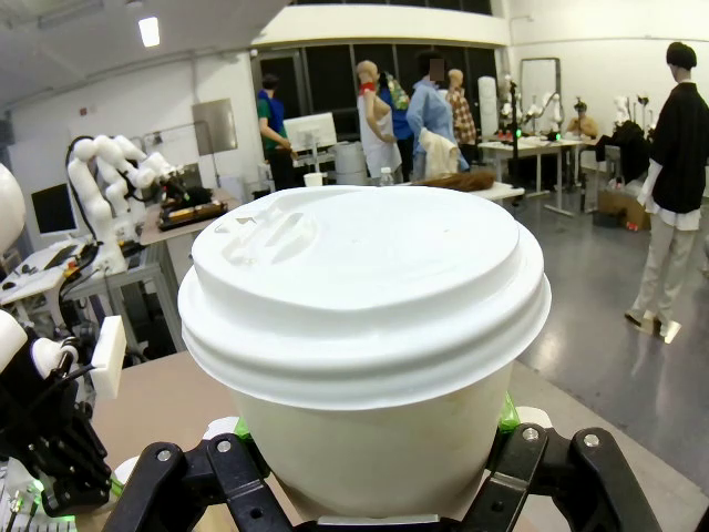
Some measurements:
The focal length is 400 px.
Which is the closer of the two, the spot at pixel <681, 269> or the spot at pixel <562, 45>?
The spot at pixel <681, 269> is nearer.
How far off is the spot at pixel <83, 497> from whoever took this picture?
0.21 metres.
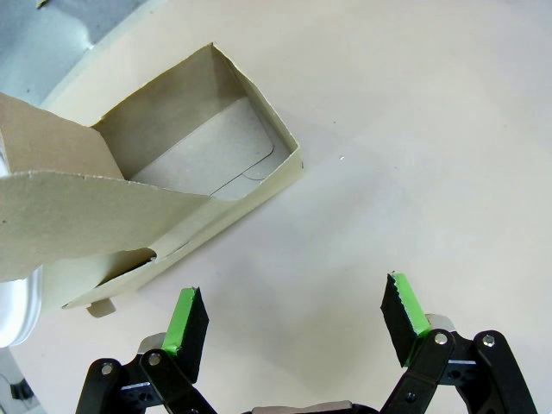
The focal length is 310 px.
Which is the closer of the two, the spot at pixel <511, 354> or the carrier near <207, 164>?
The spot at pixel <511, 354> is nearer.
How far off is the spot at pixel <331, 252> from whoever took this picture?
0.24 metres.
